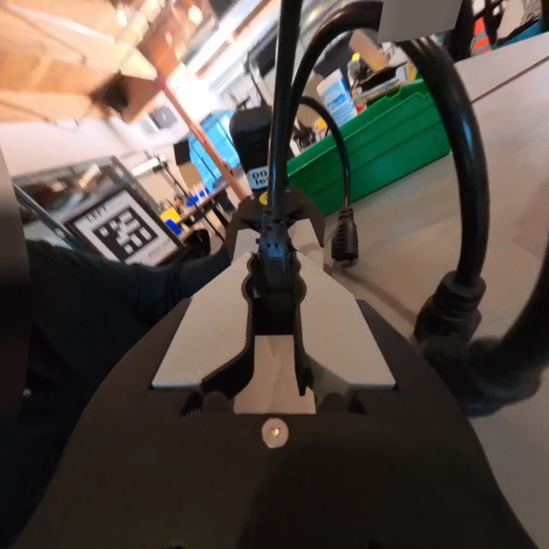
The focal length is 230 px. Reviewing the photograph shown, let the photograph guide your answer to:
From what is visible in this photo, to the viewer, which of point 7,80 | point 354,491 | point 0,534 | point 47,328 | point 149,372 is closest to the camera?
point 354,491

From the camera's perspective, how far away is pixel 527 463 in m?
0.099

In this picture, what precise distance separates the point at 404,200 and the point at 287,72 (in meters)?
0.290

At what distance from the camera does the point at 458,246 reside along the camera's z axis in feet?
0.684

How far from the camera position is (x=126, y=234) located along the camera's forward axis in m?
0.800

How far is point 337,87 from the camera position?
745 mm

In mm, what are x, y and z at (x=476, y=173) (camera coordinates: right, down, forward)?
(70, -35, 80)

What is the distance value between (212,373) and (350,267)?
9.41 inches

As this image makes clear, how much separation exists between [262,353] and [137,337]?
0.838 feet

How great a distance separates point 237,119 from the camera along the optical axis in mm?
195

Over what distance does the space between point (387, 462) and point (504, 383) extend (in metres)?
0.078

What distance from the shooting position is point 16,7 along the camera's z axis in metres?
2.386

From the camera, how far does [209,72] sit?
15.378ft

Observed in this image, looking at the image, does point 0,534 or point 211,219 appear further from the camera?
point 211,219

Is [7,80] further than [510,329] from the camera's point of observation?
Yes

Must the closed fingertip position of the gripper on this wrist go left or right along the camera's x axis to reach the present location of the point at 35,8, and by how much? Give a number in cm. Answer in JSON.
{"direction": "left", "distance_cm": 260.6}

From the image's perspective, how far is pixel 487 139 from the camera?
0.321 metres

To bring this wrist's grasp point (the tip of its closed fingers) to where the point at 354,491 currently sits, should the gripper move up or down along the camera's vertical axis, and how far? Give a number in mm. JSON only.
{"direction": "down", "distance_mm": 54}

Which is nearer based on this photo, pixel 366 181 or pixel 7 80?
pixel 366 181

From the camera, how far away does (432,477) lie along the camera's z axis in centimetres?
4.4

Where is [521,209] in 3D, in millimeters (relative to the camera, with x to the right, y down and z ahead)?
(214, -57, 199)

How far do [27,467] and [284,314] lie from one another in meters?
0.324

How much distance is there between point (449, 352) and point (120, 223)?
0.949m

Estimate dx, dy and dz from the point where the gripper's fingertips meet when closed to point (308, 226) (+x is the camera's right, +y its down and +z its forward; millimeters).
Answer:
(33, -32, 68)

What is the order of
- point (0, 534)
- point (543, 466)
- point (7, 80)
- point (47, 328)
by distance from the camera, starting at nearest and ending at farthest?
point (543, 466), point (0, 534), point (47, 328), point (7, 80)

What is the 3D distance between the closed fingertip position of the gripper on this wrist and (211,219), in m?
4.753

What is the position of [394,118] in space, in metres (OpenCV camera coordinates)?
(0.173, -0.224, 0.331)
